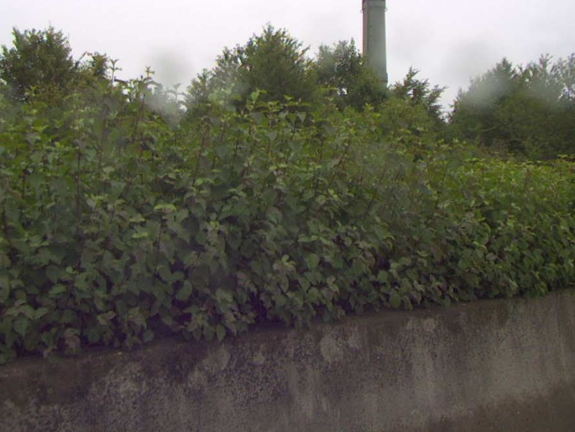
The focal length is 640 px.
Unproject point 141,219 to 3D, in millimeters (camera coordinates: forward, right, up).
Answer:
(2348, -546, -15)

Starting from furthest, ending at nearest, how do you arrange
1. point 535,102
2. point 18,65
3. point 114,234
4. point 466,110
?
1. point 466,110
2. point 535,102
3. point 18,65
4. point 114,234

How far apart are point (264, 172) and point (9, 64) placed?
30431 mm

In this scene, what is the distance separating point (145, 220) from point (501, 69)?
56212 millimetres

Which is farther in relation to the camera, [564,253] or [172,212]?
[564,253]

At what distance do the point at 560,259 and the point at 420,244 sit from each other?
42.5 inches

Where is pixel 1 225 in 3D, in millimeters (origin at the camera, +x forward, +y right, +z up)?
(2600, -1212, -45)

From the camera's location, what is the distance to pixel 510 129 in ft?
149

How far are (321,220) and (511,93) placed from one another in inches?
1715

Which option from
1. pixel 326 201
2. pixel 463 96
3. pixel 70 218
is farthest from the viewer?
pixel 463 96

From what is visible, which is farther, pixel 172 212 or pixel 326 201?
pixel 326 201

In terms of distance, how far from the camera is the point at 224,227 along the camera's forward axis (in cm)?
265

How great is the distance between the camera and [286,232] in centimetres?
307

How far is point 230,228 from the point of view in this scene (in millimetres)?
2983

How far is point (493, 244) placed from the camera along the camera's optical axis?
12.3 ft

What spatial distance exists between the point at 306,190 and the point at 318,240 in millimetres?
260

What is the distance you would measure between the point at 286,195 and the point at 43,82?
2721 cm

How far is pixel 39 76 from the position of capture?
30055 mm

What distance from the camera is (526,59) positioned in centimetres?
4956

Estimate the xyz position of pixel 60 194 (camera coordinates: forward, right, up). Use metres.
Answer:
(2.63, -0.97, 0.09)

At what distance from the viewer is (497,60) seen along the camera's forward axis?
49555 millimetres

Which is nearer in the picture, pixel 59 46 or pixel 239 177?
pixel 239 177

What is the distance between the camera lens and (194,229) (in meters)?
2.69
